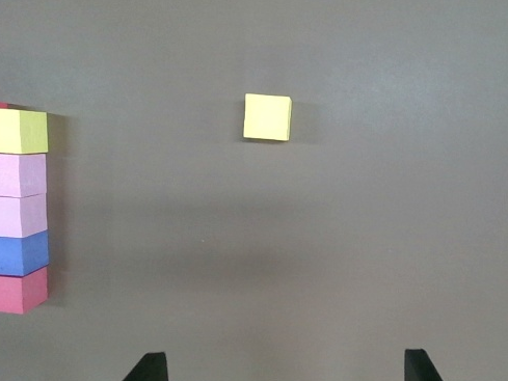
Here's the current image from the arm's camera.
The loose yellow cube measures 2.6 inches across.
